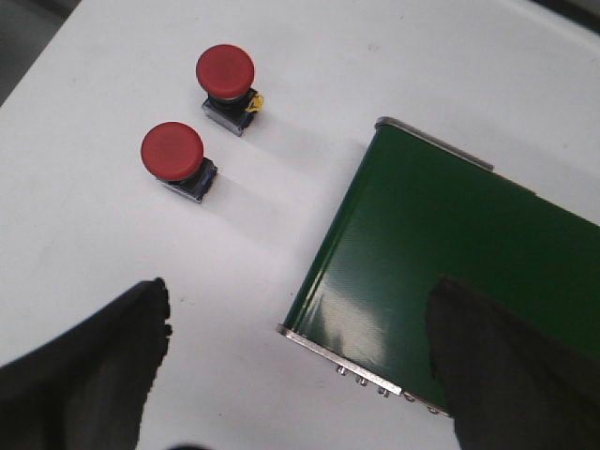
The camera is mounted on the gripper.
I'd like the distance from the camera to the red button at column 172, row 145. Report lengths in mm. 290 mm
For a two-finger grasp, how wide is the red button at column 172, row 145? Report lengths in mm. 38 mm
